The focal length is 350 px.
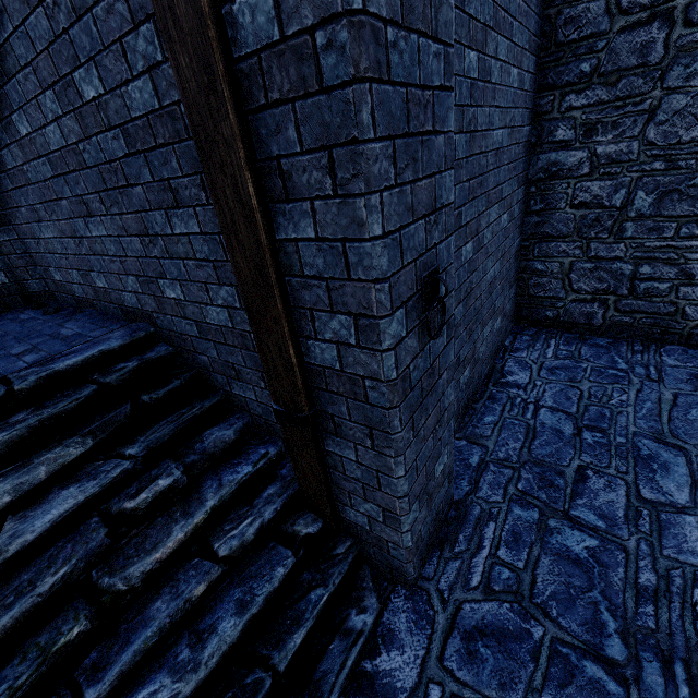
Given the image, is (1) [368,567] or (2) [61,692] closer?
(2) [61,692]

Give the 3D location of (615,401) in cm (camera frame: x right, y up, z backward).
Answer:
(336, -67, -440)

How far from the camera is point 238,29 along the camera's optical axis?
141cm

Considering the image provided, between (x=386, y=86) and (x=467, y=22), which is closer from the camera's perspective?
(x=386, y=86)

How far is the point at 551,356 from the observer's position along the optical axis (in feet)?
18.0

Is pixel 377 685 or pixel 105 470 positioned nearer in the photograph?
pixel 377 685

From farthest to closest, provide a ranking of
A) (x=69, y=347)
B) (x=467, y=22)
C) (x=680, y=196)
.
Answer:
(x=680, y=196) → (x=69, y=347) → (x=467, y=22)

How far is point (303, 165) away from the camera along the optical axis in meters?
1.53

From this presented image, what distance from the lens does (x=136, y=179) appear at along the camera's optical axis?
262cm

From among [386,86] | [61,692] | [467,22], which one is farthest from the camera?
[467,22]

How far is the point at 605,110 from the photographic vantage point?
14.9 feet

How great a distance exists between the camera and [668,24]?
12.9ft

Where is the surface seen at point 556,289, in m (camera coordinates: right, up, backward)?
(3.47, 0.99, -5.83)

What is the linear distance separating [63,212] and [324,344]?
3.52 meters

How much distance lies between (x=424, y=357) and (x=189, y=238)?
76.0 inches

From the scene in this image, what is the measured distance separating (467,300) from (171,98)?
3.03 metres

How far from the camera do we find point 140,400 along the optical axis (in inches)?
126

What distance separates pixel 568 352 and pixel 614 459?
87.9 inches

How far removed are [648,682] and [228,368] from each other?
12.1 ft

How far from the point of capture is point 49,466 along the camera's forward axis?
2625 millimetres

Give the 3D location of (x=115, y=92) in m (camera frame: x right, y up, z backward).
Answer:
(-1.54, 1.69, -2.30)

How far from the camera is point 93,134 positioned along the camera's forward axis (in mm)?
2668

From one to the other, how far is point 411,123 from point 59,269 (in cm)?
498
